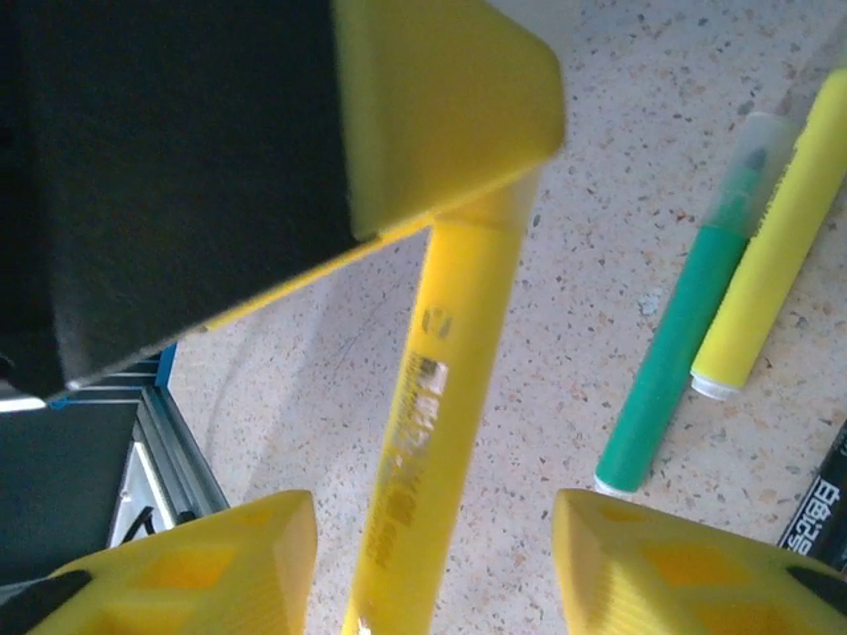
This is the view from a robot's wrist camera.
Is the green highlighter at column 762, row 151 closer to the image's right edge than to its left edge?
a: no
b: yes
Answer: b
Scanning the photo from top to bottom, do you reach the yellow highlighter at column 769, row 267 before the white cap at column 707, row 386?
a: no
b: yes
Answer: b
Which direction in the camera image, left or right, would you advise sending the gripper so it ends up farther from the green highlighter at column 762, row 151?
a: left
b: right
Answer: a
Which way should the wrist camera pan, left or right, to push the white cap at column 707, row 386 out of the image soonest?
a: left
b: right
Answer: a
